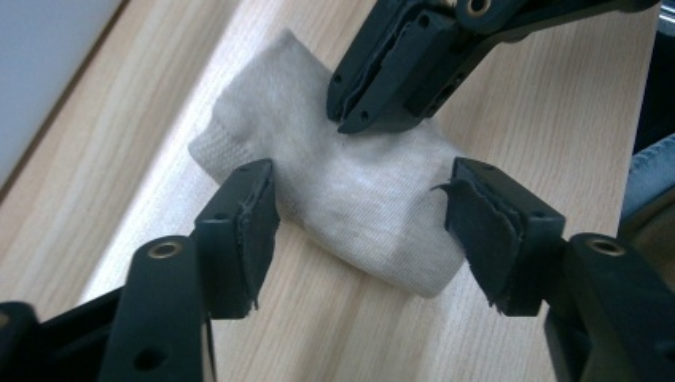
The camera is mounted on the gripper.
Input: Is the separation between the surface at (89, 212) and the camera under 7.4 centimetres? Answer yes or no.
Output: No
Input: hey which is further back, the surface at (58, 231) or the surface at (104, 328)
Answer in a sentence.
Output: The surface at (58, 231) is the farther one.
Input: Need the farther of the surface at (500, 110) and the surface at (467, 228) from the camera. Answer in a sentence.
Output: The surface at (500, 110) lies farther out.
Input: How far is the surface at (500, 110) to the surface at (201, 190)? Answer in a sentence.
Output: It's about 12.3 centimetres.
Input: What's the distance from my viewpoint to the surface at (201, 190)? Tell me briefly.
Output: Maybe 13.1 centimetres.
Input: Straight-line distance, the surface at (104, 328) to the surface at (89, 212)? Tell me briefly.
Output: Roughly 8.4 centimetres in a straight line.
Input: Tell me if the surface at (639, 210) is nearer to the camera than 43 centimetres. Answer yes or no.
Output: Yes
